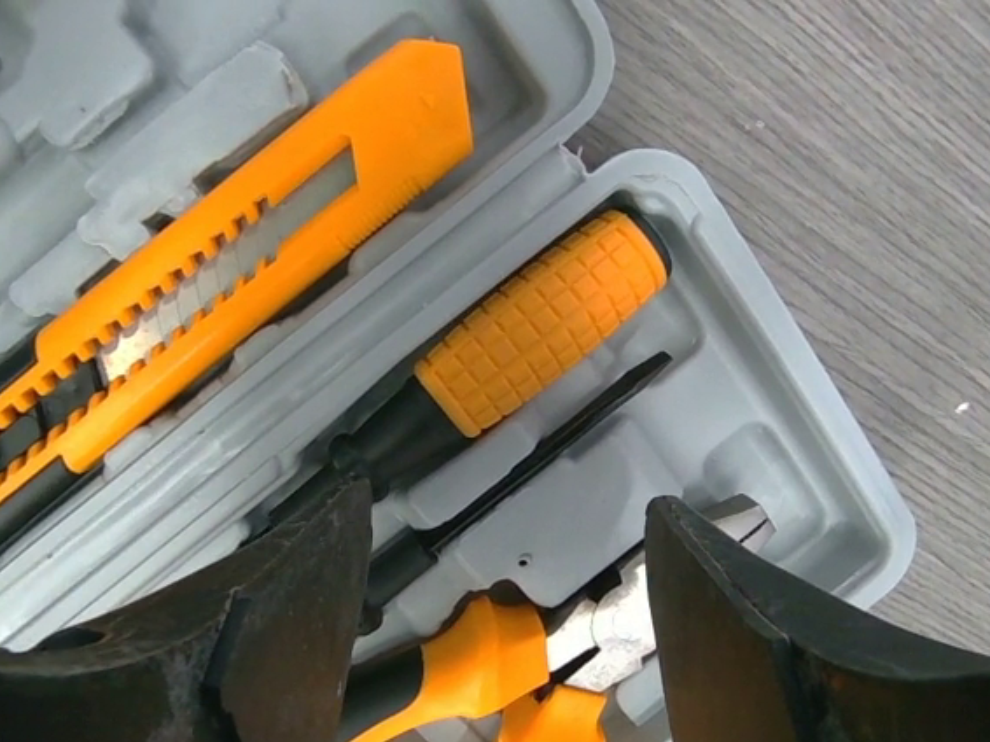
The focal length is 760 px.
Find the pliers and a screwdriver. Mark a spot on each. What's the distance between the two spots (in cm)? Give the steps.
Pliers: pixel (529, 664), depth ~ 16.5 cm
Screwdriver: pixel (560, 307), depth ~ 14.6 cm
Gap in the image plane ~ 7.5 cm
Depth gap = 16.5 - 14.6 = 1.9 cm
Total distance = sqrt(gap in the image plane**2 + depth gap**2) = sqrt(7.5**2 + 1.9**2) = 7.7 cm
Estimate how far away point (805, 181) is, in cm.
17.5
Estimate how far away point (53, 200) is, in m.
0.139
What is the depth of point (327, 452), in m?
0.152
